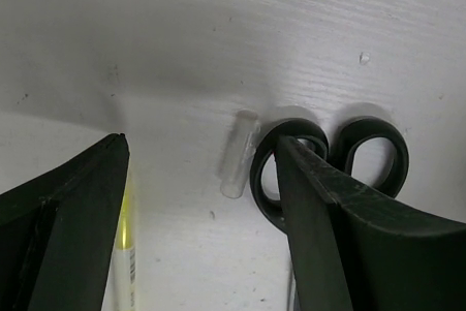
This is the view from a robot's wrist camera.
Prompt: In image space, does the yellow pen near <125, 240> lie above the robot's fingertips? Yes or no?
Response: No.

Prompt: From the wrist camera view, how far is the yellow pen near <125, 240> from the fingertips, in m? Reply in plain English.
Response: My estimate: 0.067 metres.

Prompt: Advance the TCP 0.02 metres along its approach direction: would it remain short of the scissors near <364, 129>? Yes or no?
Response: No.

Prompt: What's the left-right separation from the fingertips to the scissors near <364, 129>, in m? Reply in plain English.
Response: Maybe 0.063 metres right.

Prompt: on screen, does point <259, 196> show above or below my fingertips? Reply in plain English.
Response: Point <259, 196> appears below the fingertips in the frame.

